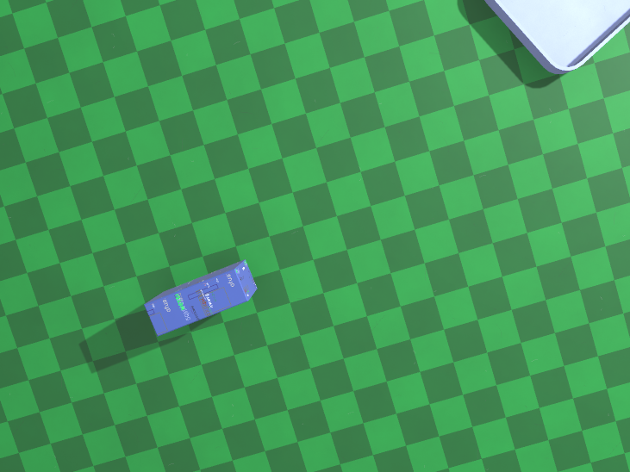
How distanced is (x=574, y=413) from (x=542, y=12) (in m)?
0.38

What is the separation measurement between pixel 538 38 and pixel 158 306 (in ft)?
1.36

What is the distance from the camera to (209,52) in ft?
1.93

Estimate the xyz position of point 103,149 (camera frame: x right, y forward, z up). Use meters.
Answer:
(-0.199, 0.601, 0.081)

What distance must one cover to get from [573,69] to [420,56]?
5.35 inches

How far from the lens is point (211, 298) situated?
21.51 inches

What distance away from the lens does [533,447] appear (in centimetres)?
61.3

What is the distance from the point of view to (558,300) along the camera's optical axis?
599 millimetres

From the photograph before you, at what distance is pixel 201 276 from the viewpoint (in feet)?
1.99

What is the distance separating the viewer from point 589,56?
55.8 cm

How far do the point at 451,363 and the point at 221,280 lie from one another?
23.5cm

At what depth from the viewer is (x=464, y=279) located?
600mm

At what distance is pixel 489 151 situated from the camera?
588mm

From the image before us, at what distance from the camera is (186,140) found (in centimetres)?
59.7

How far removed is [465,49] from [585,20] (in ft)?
0.36

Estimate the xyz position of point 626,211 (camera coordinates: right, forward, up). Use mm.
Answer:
(292, 589, 23)

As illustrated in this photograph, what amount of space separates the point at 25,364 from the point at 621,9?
652mm

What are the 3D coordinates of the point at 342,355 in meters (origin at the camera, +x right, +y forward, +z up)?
(0.027, 0.611, -0.115)
